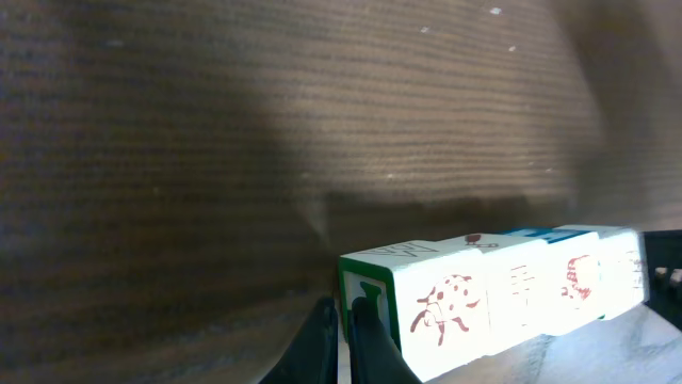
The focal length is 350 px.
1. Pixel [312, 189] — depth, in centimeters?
~10.7 cm
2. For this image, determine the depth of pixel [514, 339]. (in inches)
~4.0 in
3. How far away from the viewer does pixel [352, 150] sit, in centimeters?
~11.4 cm
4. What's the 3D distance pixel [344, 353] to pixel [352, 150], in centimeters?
~6.5 cm
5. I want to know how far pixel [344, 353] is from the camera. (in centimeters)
~11.1 cm
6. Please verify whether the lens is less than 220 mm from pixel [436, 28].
Yes
